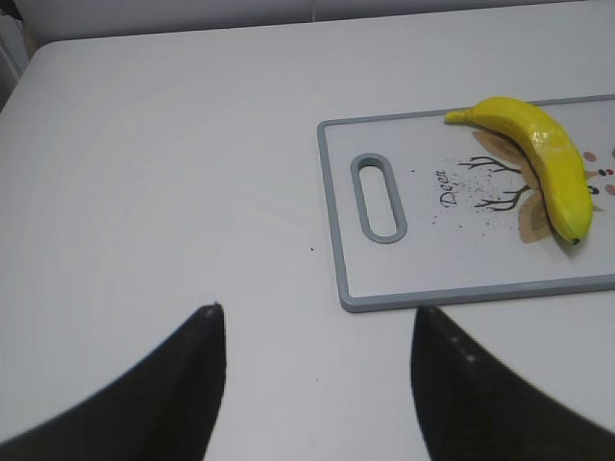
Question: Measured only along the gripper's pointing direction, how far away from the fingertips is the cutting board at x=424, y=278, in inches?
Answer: 9.6 inches

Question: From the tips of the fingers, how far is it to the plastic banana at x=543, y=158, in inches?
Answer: 15.0 inches

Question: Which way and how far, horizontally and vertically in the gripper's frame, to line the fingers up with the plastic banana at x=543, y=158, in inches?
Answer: 8.1 inches right, 1.1 inches down

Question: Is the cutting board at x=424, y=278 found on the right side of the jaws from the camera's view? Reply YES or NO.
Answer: YES

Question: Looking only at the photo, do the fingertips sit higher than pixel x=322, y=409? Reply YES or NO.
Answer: YES

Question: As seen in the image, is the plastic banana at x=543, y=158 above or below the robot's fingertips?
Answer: above

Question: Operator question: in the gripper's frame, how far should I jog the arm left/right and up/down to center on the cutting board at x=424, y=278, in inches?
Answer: 3.5 inches right, 4.3 inches down

